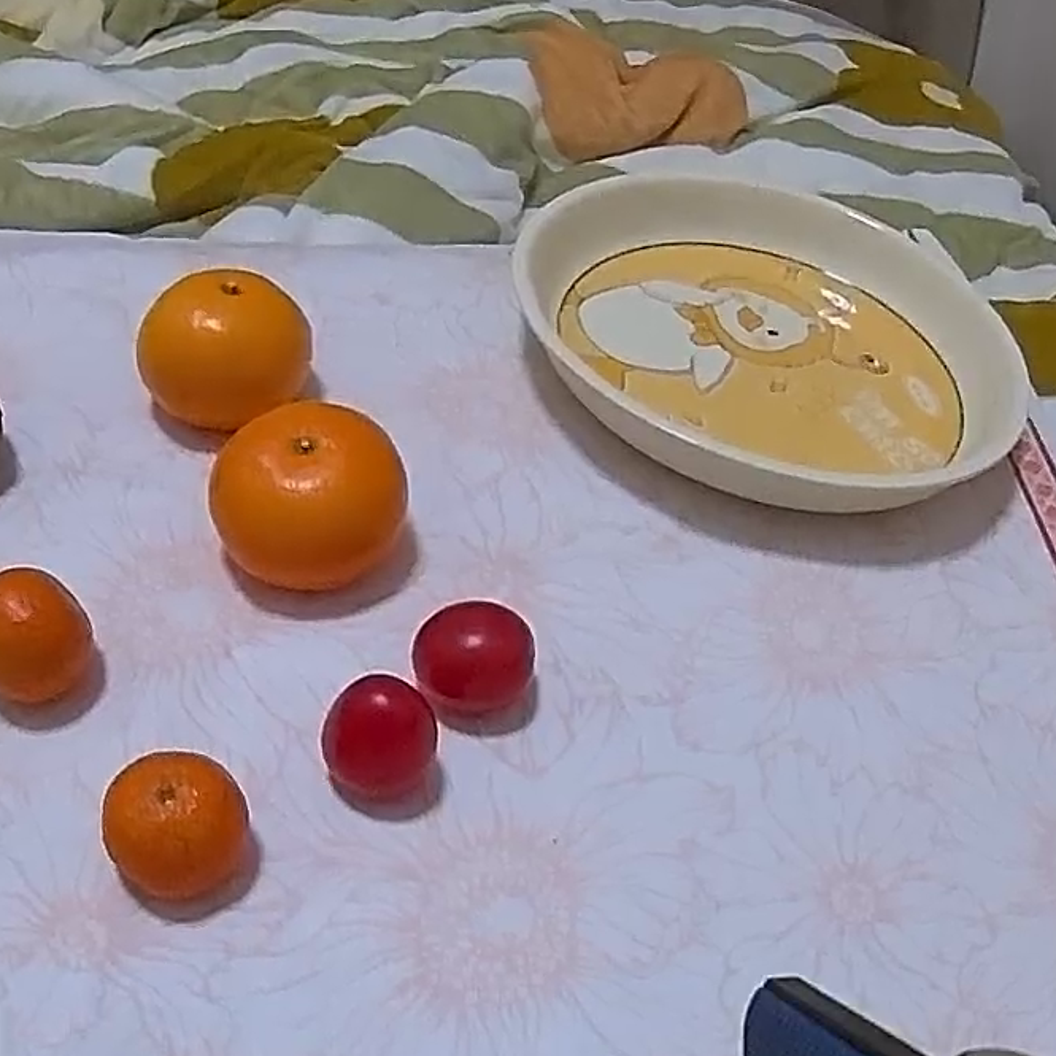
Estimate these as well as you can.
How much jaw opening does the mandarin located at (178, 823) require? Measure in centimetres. 3.7
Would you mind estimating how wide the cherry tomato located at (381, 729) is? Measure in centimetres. 2.9
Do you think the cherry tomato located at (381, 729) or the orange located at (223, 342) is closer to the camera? cherry tomato
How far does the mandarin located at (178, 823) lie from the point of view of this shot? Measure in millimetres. 284
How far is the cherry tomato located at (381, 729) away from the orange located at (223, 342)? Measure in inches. 6.1
